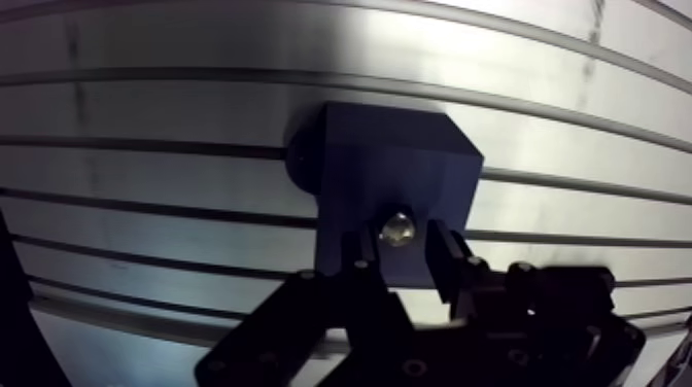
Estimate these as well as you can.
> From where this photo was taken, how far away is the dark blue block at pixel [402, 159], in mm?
Its depth is about 173 mm.
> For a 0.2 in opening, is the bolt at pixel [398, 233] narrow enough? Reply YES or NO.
NO
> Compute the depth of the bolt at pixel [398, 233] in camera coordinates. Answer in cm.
18.2 cm.
